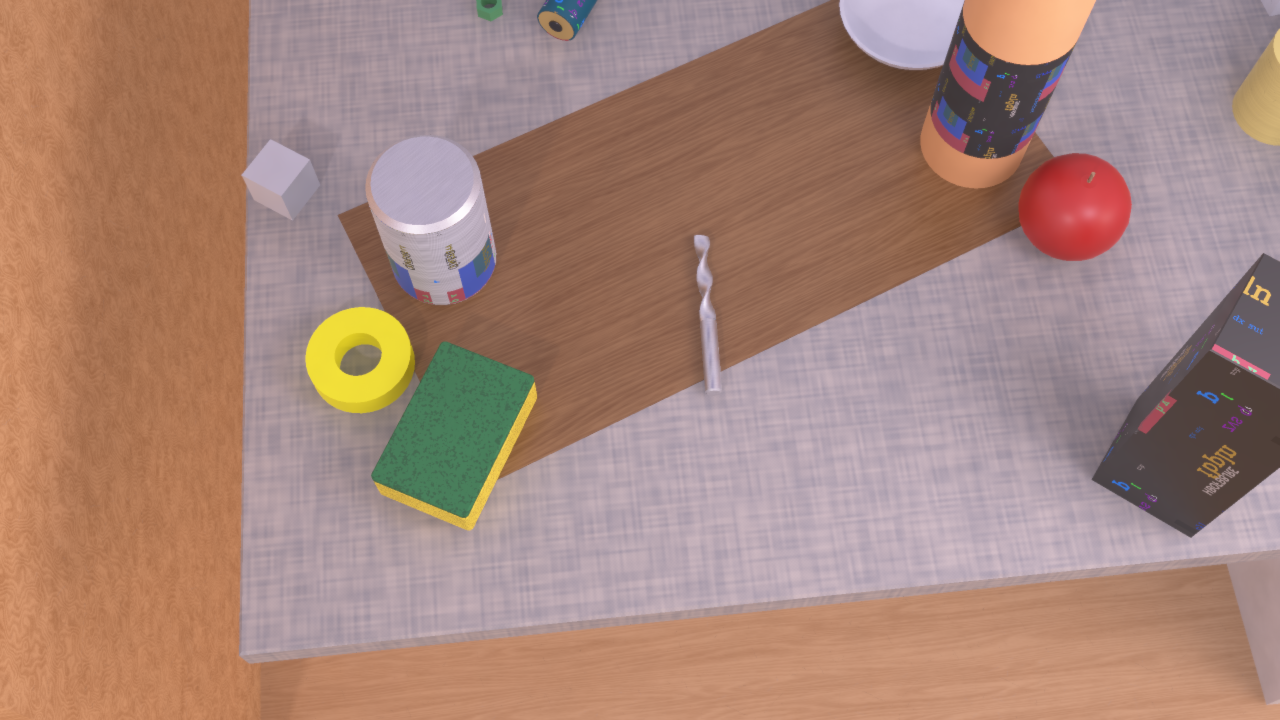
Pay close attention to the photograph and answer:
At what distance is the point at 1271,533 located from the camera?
2.953ft

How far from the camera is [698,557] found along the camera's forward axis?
0.90 m

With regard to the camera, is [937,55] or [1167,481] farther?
[937,55]

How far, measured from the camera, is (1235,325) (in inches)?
28.66

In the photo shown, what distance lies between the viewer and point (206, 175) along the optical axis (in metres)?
1.52

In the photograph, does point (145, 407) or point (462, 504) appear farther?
point (145, 407)

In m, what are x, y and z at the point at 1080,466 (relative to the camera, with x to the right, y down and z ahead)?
(0.294, 0.071, 0.919)

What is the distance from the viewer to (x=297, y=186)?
98.0 centimetres

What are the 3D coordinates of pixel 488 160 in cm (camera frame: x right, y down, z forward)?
(-11.2, -14.7, 101.6)

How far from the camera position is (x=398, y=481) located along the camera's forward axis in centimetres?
88.0

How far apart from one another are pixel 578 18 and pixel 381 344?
0.30 meters

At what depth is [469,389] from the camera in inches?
35.64

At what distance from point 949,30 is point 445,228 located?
43.8cm

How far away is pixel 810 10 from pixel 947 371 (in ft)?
1.03

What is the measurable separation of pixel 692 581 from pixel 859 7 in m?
0.47

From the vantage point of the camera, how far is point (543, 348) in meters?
0.95

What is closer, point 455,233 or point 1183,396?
point 1183,396
